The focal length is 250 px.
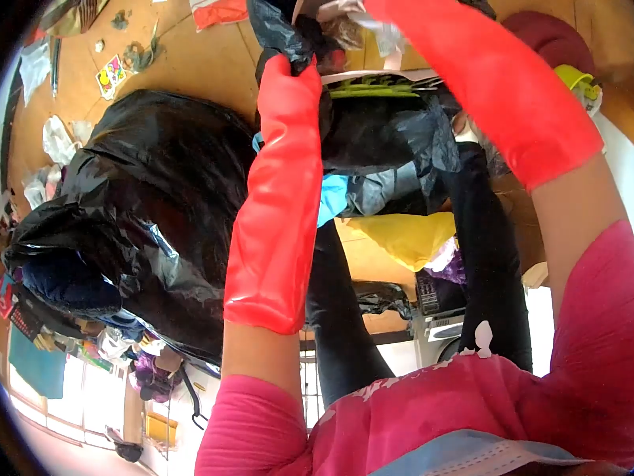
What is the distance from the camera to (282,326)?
0.246m

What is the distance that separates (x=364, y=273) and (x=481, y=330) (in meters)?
1.076

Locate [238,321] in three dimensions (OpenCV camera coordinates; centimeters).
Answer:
(-8.8, 9.1, 24.8)

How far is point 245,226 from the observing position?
27.4cm

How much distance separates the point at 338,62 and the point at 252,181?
0.979 ft

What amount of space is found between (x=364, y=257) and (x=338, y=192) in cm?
69.6

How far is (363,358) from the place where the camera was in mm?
517

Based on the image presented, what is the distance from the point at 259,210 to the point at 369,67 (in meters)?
0.345

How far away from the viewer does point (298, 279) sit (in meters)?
0.263

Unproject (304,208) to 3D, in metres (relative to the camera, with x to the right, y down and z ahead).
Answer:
(-0.014, -0.031, 0.264)

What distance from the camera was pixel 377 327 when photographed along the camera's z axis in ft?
6.260

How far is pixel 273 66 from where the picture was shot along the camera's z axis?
255 millimetres

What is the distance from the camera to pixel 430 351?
1.175m

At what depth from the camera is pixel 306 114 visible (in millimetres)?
267

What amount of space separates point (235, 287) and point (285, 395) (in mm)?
128

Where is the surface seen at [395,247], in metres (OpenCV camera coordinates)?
(0.238, 0.030, 0.720)

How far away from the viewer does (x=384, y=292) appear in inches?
49.94

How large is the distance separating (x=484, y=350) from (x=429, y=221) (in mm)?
540
